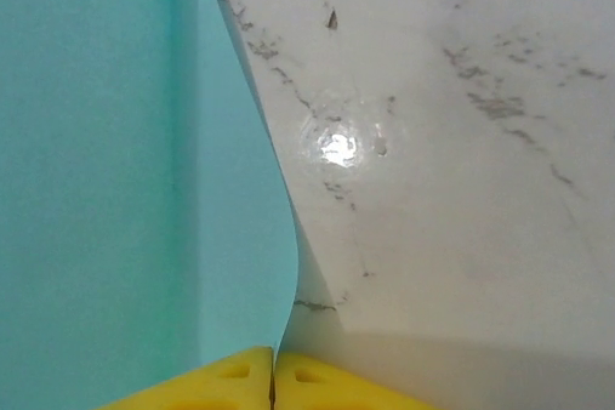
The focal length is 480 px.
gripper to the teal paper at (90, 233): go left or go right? left
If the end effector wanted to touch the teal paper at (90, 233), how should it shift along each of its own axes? 37 mm left, 24 mm up, 13 mm forward
